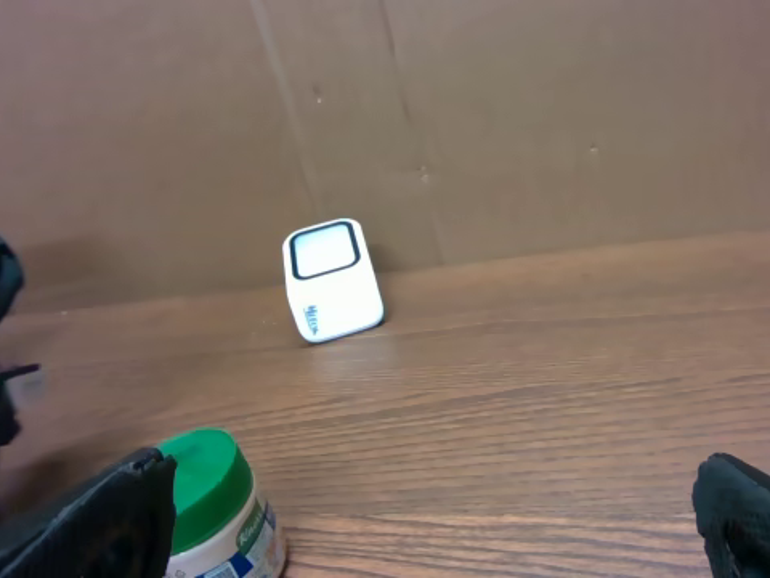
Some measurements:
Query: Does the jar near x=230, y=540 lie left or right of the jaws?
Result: Left
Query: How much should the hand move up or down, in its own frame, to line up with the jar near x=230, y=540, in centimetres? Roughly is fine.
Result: 15 cm down
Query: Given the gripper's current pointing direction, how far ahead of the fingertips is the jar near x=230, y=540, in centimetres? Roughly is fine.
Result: Approximately 11 cm
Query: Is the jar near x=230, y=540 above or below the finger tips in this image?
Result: Below
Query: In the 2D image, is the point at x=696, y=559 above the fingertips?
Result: No
